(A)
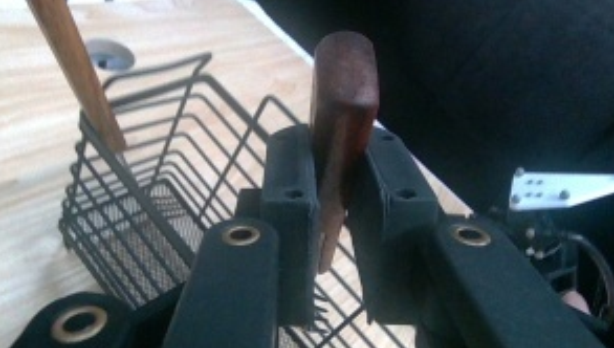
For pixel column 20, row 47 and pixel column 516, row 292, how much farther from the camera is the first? Roughly 12.5 inches.
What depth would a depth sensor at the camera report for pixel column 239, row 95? Looks like 18.7 inches.
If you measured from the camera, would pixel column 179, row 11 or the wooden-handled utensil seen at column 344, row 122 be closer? The wooden-handled utensil seen at column 344, row 122 is closer.
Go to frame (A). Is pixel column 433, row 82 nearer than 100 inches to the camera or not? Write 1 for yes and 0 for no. 1
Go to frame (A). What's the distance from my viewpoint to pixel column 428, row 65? 51.6 inches.
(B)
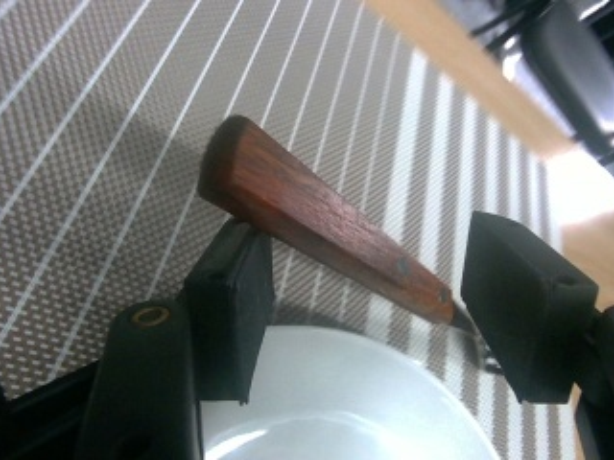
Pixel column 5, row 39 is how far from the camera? The depth is 4.4 inches.
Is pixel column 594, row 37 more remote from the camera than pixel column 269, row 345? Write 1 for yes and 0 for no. 1
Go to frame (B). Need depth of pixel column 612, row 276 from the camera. 11.5 inches.
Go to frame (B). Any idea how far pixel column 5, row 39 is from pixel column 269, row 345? Around 4.1 inches.
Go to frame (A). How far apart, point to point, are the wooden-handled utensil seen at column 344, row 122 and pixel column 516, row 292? Roughly 1.6 inches.
